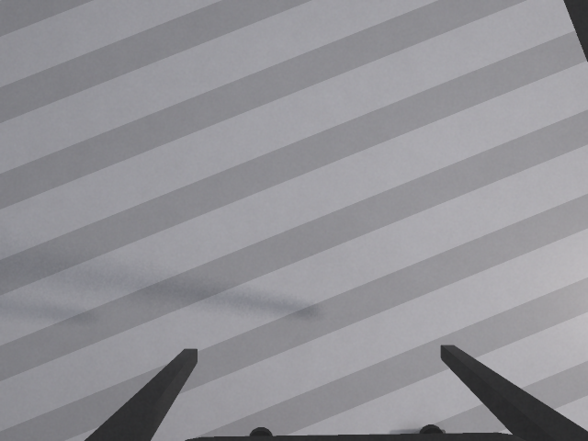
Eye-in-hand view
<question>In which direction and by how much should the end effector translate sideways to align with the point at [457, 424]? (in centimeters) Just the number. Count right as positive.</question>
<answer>7.2</answer>
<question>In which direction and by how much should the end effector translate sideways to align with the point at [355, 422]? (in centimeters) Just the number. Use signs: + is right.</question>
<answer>2.0</answer>
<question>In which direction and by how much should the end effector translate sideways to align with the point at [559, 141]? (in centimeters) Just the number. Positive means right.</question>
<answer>12.3</answer>
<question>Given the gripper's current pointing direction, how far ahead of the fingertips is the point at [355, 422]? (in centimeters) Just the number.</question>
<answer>3.0</answer>
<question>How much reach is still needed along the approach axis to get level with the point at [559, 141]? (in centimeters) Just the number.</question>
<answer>3.3</answer>
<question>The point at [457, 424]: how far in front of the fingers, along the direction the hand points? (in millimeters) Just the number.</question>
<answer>31</answer>
